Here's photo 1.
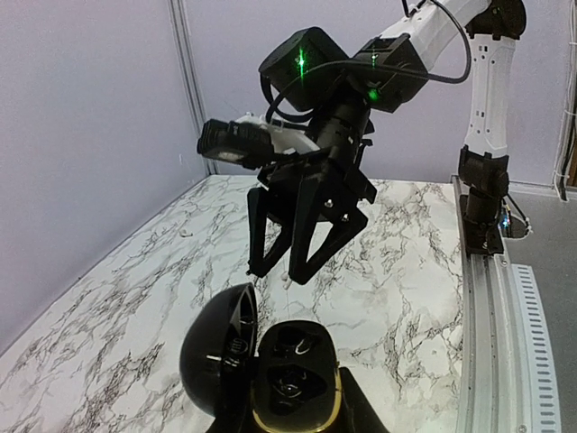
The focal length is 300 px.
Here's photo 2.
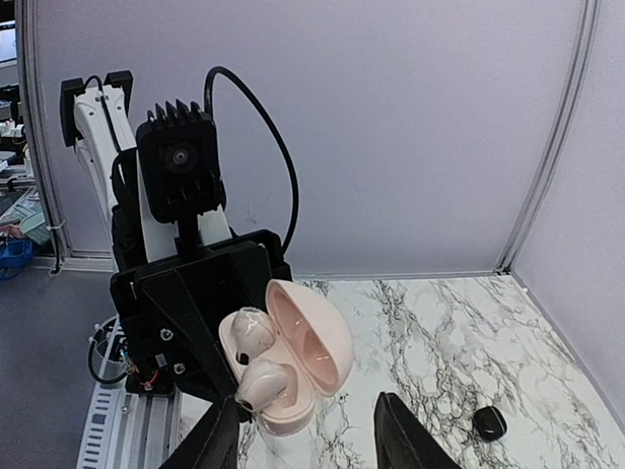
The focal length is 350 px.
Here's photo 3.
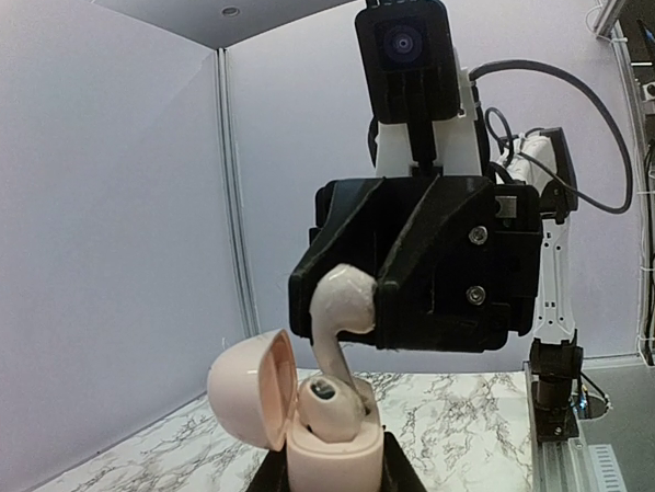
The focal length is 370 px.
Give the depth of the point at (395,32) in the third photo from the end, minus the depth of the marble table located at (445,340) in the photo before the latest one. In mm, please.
-279 mm
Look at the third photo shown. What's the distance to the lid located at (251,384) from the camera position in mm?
68 mm
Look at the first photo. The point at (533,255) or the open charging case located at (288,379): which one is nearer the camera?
the open charging case located at (288,379)
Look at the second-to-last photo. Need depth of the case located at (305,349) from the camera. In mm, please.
112 mm
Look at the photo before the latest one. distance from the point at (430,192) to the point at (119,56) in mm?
616 mm
